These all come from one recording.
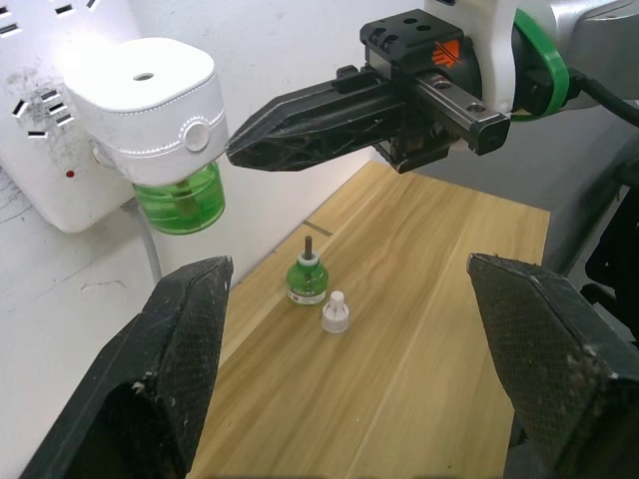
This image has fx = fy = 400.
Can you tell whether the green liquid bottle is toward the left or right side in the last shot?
left

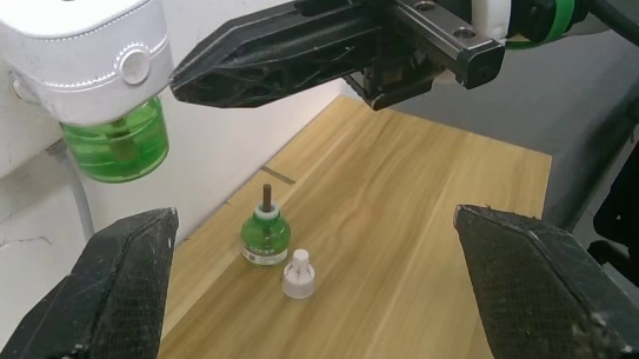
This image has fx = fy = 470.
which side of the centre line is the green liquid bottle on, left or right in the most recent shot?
left

